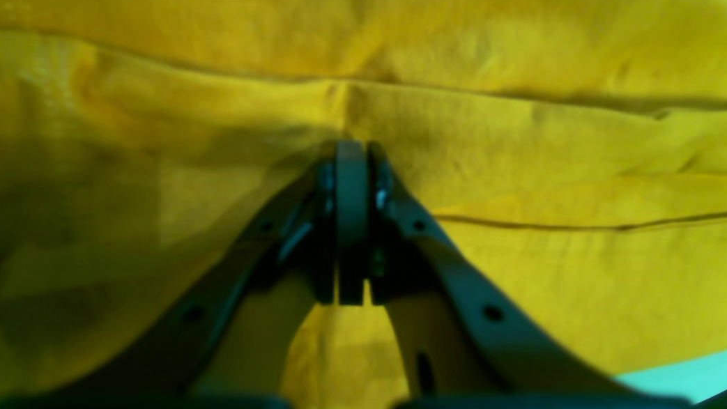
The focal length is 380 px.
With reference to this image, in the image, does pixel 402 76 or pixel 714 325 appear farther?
pixel 714 325

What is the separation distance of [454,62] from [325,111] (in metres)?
0.047

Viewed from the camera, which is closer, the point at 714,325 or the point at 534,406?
the point at 534,406

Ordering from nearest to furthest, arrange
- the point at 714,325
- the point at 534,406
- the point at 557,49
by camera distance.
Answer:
1. the point at 534,406
2. the point at 557,49
3. the point at 714,325

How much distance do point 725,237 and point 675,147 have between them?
64 millimetres

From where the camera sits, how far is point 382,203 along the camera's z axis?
9.4 centimetres

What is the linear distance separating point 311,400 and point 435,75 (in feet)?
0.406

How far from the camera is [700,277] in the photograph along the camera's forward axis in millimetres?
182

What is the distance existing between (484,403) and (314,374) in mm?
111

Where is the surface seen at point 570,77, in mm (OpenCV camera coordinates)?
(76, -47, 141)

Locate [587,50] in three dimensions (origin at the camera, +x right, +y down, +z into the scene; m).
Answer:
(0.081, -0.056, 0.137)

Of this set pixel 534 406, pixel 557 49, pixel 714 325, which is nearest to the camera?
pixel 534 406

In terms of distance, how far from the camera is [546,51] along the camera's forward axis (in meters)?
0.134

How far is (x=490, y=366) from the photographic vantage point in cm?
5.5

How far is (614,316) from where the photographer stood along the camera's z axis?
6.81 inches

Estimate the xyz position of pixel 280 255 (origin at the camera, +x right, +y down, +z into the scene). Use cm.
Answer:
(-1.8, 1.1, 8.0)

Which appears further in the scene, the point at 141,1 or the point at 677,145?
the point at 677,145

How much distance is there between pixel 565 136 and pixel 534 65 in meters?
0.027

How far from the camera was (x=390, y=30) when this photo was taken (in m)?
0.115

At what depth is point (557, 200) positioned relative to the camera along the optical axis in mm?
149

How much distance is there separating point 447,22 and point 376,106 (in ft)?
0.120

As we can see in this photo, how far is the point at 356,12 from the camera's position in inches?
4.30

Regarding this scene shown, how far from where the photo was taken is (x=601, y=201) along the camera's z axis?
0.158m
